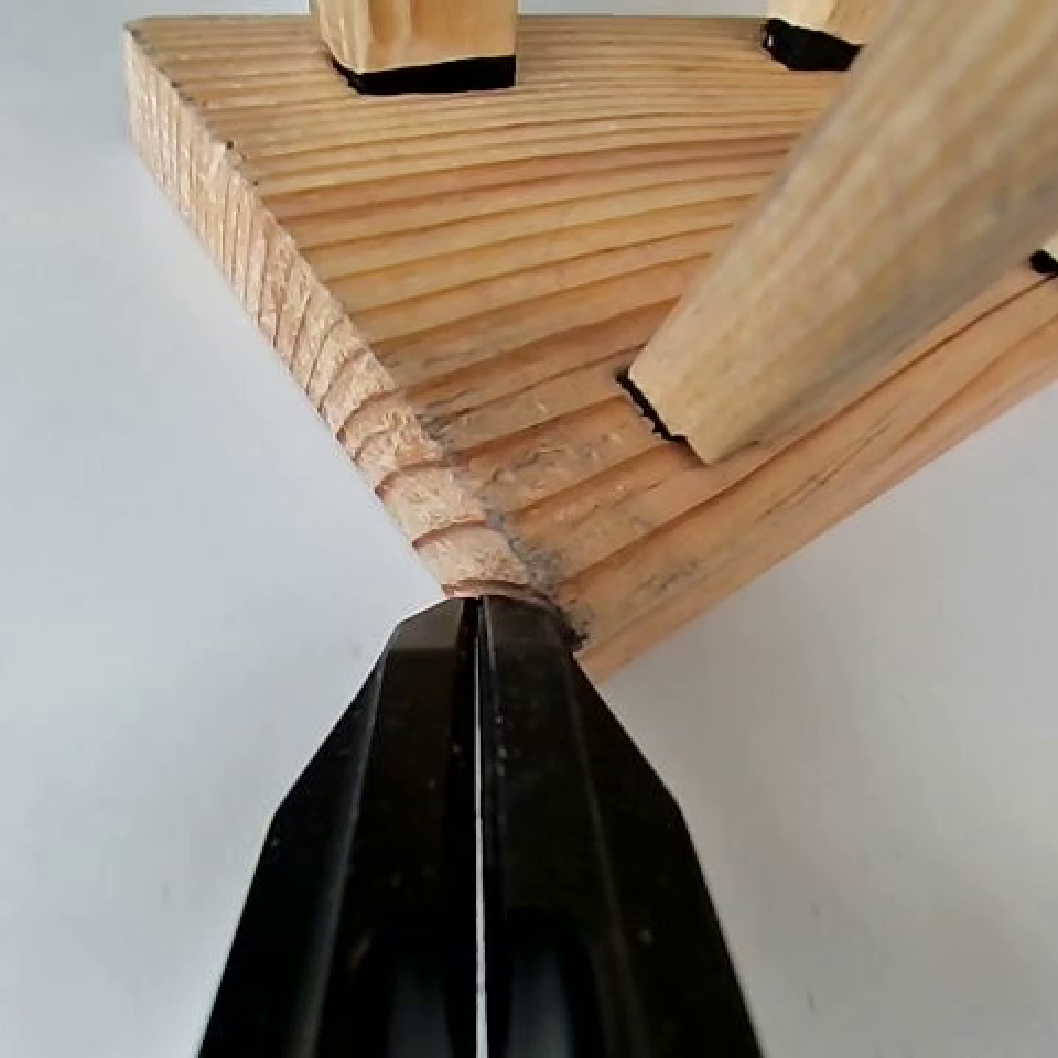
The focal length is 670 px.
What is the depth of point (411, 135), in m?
0.141
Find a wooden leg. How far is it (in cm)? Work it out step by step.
Position in the image: (395, 45)
Endpoints: (327, 47), (514, 47)
Apparent span = 514 - 327 = 187 px
True span ≈ 4.3 cm
Depth = focal length * true span / apparent span = 670 * 4.3 / 187 = 15.4 cm
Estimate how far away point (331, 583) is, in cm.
12.0
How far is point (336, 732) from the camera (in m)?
0.069
